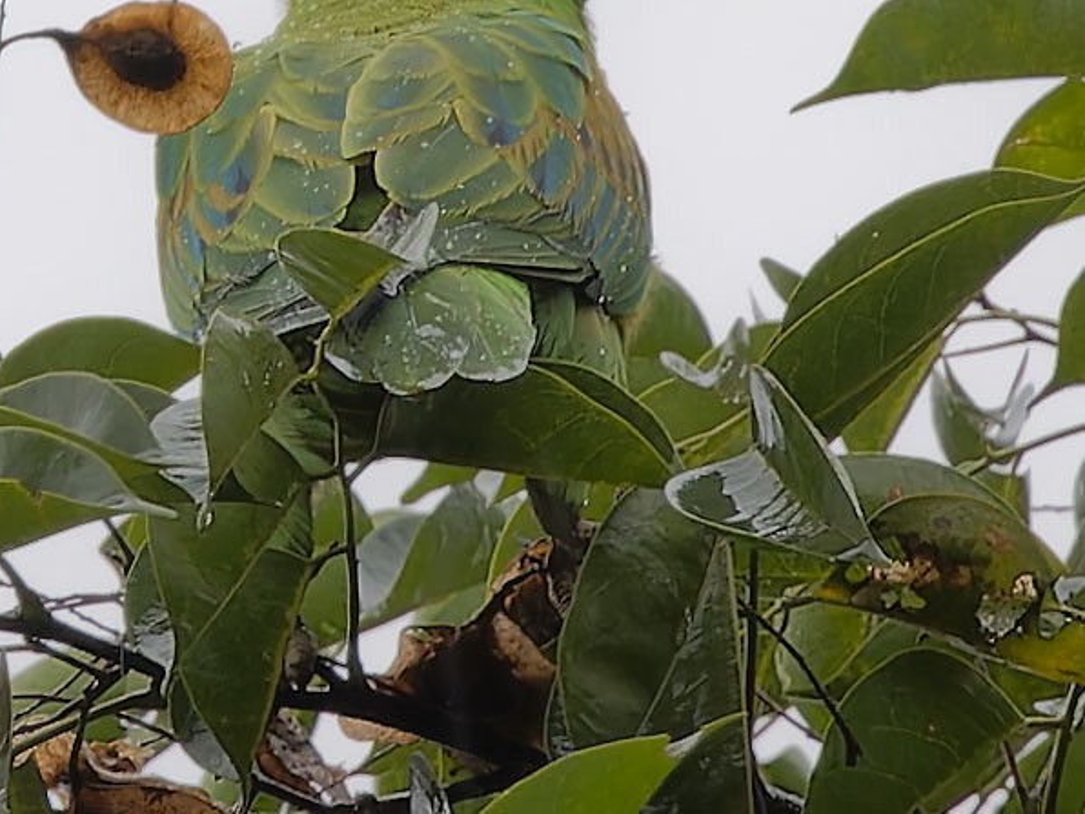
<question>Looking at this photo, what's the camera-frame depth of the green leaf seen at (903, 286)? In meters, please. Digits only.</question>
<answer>0.548</answer>
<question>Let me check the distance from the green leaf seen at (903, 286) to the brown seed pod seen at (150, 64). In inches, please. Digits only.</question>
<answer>6.5</answer>
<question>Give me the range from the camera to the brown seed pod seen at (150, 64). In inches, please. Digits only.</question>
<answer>23.2</answer>
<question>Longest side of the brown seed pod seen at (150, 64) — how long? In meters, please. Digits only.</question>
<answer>0.043</answer>
